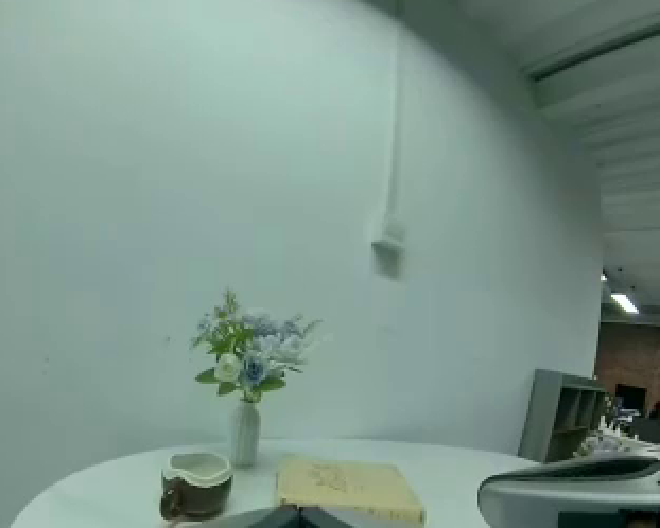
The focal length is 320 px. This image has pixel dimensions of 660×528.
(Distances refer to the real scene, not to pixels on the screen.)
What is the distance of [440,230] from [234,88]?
2.438 feet

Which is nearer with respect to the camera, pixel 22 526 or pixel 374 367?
pixel 22 526

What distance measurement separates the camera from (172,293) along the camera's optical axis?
641 mm

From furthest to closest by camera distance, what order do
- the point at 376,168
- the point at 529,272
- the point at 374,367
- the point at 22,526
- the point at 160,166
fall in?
the point at 529,272 > the point at 376,168 > the point at 374,367 > the point at 160,166 > the point at 22,526

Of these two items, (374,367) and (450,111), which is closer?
(374,367)

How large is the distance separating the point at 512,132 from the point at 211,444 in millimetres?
1755

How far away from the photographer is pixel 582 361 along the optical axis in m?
1.693

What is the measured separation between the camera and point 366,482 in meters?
0.439

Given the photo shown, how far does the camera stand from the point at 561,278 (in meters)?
1.569

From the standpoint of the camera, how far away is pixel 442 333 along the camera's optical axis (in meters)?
1.034

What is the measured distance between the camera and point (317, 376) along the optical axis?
784 mm

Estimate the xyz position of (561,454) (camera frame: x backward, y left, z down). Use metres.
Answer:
(-1.330, -1.281, 0.923)

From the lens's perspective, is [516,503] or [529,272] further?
[529,272]

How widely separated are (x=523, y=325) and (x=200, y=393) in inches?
52.50

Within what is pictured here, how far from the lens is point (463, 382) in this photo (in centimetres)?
107.1

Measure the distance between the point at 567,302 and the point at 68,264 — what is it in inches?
83.82

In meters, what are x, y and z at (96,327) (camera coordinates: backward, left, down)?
(-0.548, 0.476, 0.107)

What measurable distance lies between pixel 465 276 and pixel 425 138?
19.37 inches

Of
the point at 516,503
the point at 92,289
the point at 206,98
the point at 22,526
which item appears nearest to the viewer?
the point at 516,503

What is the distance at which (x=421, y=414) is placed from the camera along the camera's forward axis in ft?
3.118

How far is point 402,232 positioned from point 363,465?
64.3cm

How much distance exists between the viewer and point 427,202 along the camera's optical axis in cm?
106.7

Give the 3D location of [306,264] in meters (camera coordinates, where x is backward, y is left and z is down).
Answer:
(-0.814, 0.058, -0.001)
